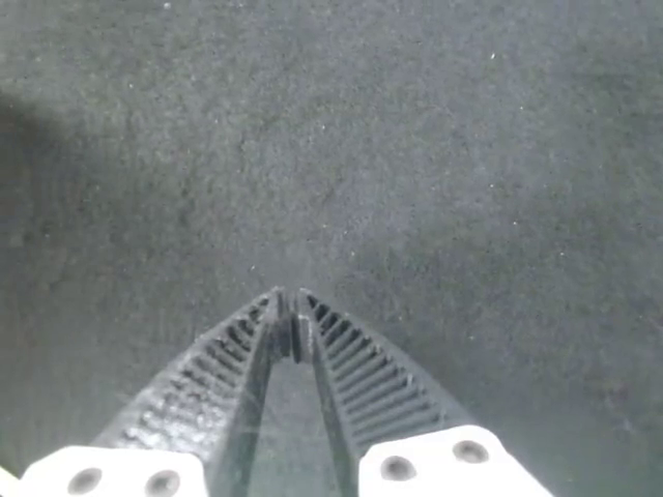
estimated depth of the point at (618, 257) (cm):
15
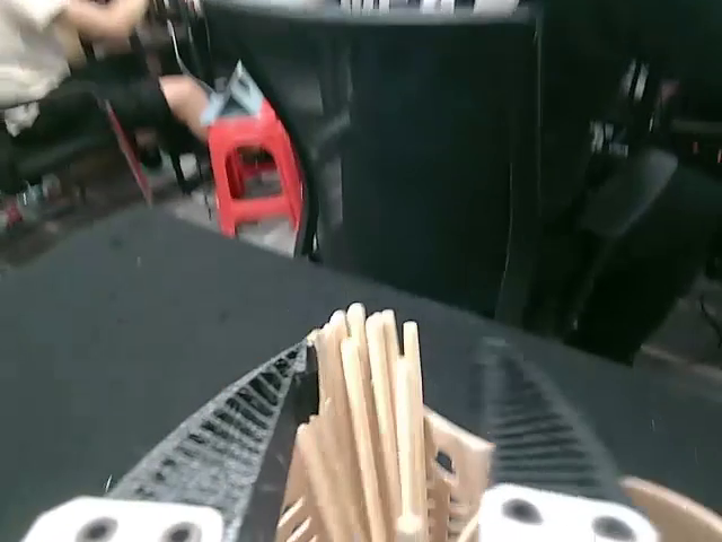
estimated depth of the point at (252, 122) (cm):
159
